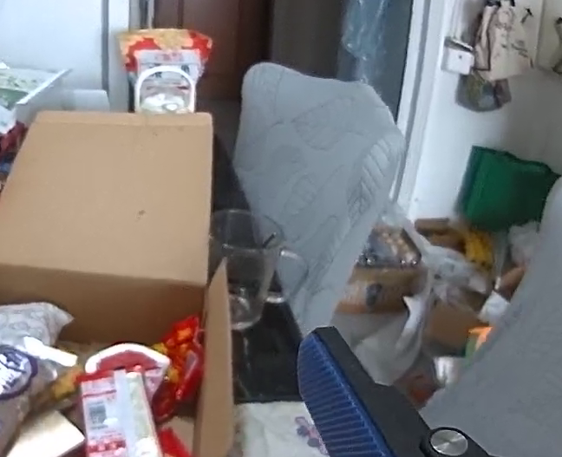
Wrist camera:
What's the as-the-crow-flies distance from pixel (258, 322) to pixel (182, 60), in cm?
54.5

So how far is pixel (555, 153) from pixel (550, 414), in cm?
182.3

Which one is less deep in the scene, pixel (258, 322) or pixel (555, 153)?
pixel (258, 322)

